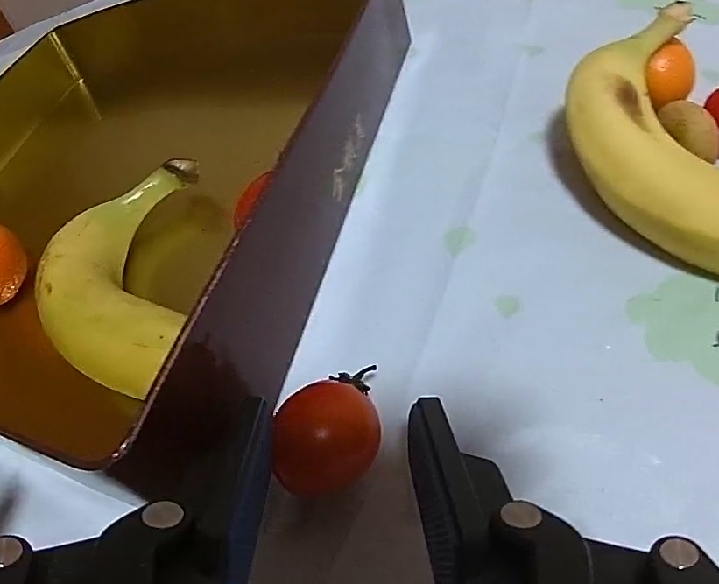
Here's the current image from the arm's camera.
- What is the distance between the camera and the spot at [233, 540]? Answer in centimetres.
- 7.6 centimetres
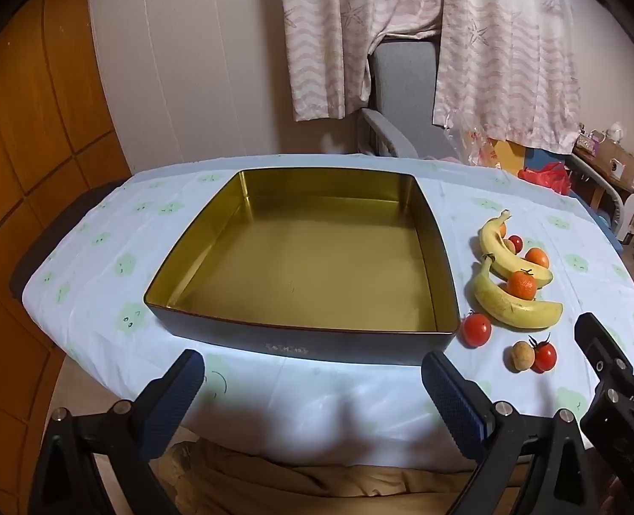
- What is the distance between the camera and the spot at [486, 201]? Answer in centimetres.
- 40.0 centimetres
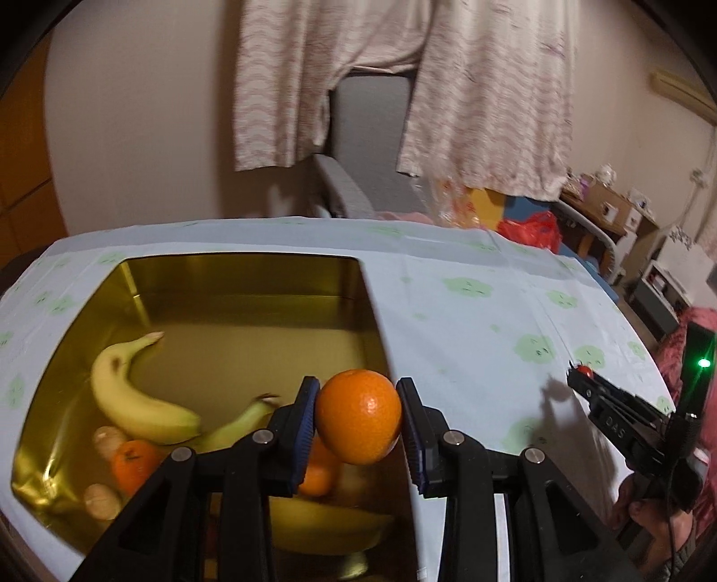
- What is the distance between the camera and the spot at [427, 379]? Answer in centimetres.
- 22.9 centimetres
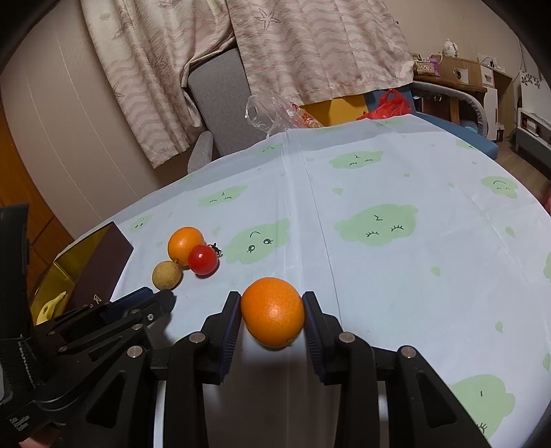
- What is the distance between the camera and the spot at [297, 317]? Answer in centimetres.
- 10.3 centimetres
